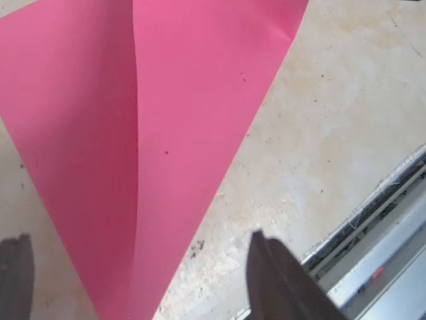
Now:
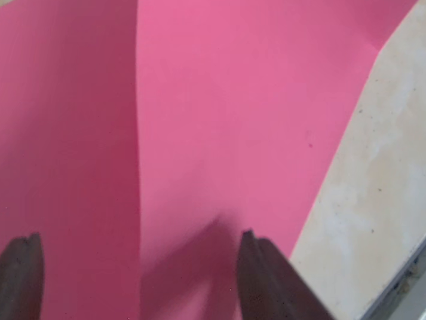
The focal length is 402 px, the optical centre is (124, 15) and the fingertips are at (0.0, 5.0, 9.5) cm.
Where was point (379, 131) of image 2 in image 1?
[330, 117]
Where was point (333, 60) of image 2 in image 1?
[250, 39]
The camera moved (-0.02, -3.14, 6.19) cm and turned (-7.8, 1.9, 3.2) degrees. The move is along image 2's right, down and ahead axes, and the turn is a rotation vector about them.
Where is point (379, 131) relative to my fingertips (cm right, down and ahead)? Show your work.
Same point in image 1: (330, 117)
Lens distortion: small
With the camera's turn undone = (330, 117) rotated by (7.8, -1.9, -3.2) degrees = (313, 48)
Parallax in y = 48 − 131 = -83 px
Pixels from centre = 48 − 15 = 33 px
Depth = (focal length × move down − pixels from centre × move ahead) ÷ parallax = (402 × (-3.14) − 33 × 6.19) ÷ (-83) = (-1262.28 − 204.27) ÷ (-83) = -1466.55 ÷ (-83) = 17.7 cm
Right of the camera ≈ 11.3 cm
Down from the camera ≈ 4.7 cm
From the fingertips = (right, down, depth) − fingertips = (11.3, 4.7, 17.7) − (0.0, 5.0, 9.5) = (11.3, -0.3, 8.2) cm
Between the fingers? no
